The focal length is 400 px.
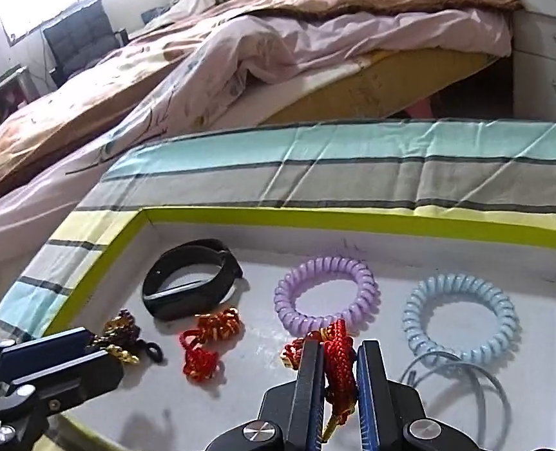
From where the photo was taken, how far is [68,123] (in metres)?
0.783

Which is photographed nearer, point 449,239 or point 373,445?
point 373,445

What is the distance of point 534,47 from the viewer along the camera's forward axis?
2.943 ft

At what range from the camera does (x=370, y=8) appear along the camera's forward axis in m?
0.889

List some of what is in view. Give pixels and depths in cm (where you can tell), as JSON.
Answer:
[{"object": "red cord bracelet", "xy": [337, 357]}, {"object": "blue coil", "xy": [459, 318], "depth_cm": 16.9}]

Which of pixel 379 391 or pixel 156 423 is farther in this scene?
pixel 156 423

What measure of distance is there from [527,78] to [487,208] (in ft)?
3.560

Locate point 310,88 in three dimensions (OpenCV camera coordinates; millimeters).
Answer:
(63, -290, 802)

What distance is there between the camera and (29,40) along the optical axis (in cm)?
212.0

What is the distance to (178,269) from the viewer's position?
26.3cm

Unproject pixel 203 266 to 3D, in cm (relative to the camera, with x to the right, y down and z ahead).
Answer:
(-4.9, 2.6, 25.6)

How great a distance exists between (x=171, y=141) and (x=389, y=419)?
40.3 centimetres

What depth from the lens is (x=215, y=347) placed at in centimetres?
20.4

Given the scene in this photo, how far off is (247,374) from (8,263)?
646mm

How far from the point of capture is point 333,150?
1.034 ft

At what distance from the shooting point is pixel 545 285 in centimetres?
16.1

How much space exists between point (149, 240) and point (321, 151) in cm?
15.3

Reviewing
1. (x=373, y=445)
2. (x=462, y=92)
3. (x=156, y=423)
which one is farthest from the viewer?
(x=462, y=92)
